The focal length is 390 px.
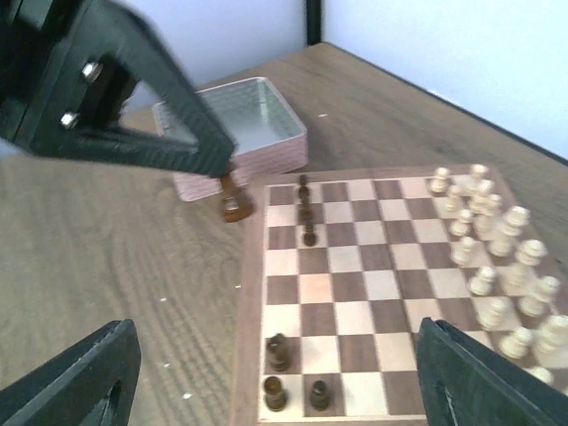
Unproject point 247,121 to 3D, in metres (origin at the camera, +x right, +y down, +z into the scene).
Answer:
(-0.057, -0.143, 0.597)

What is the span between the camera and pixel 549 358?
0.30 m

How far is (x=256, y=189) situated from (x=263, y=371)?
0.21 meters

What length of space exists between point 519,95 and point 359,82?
0.24 meters

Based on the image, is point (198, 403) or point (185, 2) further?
point (185, 2)

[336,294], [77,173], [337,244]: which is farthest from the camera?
[77,173]

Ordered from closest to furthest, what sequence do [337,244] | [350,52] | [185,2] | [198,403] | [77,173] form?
[198,403] < [337,244] < [77,173] < [185,2] < [350,52]

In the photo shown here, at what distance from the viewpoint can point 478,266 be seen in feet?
1.17

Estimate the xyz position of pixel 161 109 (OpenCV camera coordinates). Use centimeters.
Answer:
(-18.0, -15.2, 55.6)

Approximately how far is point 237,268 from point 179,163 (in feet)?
0.81

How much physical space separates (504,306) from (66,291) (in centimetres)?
40.7

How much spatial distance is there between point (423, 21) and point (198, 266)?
1.652 ft

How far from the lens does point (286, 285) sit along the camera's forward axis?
356 millimetres

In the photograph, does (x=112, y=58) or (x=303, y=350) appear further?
(x=303, y=350)

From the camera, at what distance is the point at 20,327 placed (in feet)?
1.22

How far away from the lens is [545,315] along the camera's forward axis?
1.054 ft

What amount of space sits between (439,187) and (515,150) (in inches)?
6.52

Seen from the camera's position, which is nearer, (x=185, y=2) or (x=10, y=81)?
(x=10, y=81)

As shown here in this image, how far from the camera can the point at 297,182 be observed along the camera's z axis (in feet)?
1.48

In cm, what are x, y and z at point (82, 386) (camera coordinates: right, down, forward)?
(-3.6, 3.1, 6.9)

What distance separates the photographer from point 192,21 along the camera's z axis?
67.4cm

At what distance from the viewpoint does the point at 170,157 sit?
166 mm

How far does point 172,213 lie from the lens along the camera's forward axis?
0.47 meters
